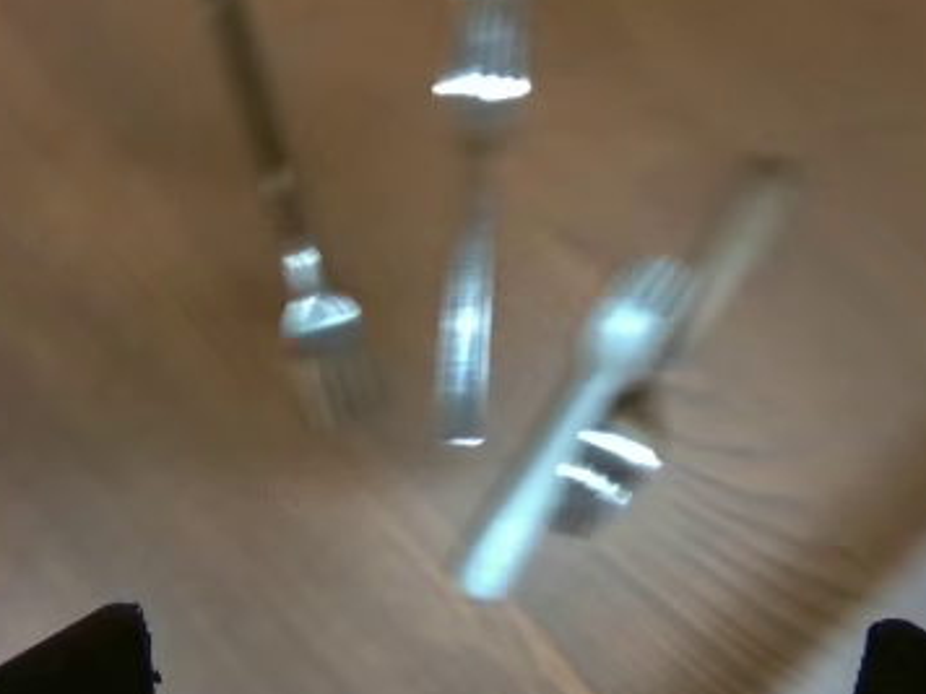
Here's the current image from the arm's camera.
Query: Left or right of the gripper: the metal fork located at (x=482, y=84)?
(a) right
(b) left
Result: b
Query: In the direction the gripper is pointing, how far off is the metal fork located at (x=482, y=84)?
(a) 13.5 centimetres
(b) 63.7 centimetres
(c) 138.4 centimetres
(d) 29.3 centimetres
Result: d
Query: tell me up or down in the wrist image to point at the metal fork located at (x=482, y=84)
(a) down
(b) up
Result: b
